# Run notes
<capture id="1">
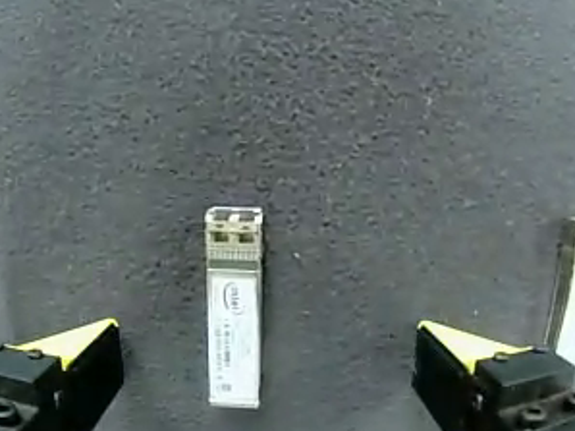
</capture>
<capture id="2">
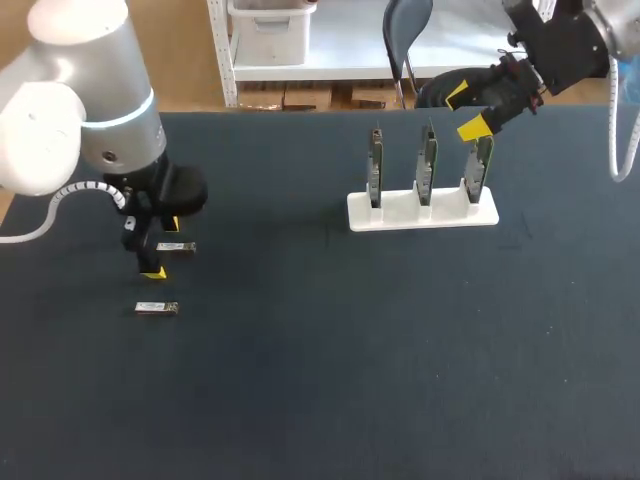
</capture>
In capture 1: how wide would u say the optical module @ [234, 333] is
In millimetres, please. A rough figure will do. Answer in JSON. {"value_mm": 14}
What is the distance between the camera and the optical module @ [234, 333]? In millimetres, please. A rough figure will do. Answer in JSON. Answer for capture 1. {"value_mm": 100}
